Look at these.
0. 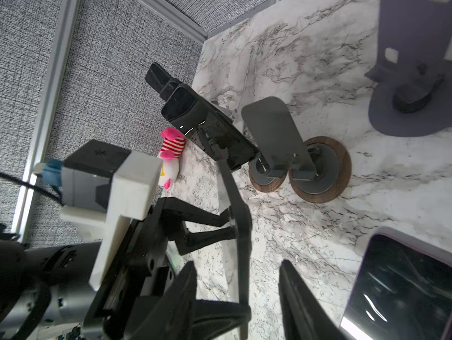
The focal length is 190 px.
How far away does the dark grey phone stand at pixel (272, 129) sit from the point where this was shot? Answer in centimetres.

Approx. 21.5 centimeters.

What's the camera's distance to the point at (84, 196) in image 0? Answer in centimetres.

Approx. 11.1 centimeters.

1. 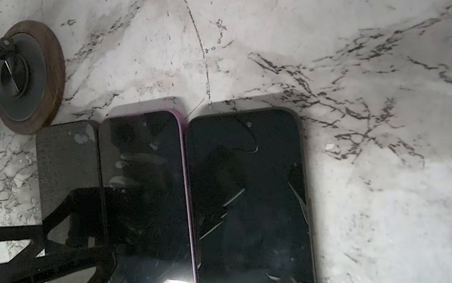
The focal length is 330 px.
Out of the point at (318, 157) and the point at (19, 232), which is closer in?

The point at (318, 157).

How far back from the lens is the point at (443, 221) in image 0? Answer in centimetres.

Approx. 17.1 centimeters.

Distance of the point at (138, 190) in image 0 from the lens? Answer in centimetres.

Approx. 11.0 centimeters.

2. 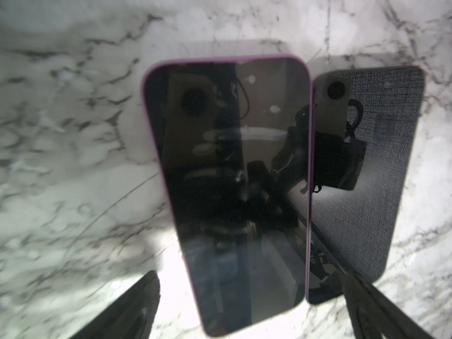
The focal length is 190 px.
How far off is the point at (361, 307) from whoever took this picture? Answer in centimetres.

Approx. 6.2 centimeters.

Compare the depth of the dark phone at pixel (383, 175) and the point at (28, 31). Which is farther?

The dark phone at pixel (383, 175).

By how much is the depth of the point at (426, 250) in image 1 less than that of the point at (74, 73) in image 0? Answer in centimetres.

44.9 centimeters.

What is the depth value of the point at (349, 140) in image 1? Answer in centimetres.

Approx. 17.4 centimeters.

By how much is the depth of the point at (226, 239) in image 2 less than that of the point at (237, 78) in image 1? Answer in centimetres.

9.9 centimeters.

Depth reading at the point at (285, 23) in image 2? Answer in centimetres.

Approx. 8.4 centimeters.

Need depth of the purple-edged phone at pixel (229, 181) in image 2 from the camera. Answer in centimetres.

Approx. 8.9 centimeters.

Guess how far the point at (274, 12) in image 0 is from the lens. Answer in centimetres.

Approx. 41.7 centimeters.

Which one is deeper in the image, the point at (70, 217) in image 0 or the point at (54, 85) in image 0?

The point at (54, 85) in image 0.

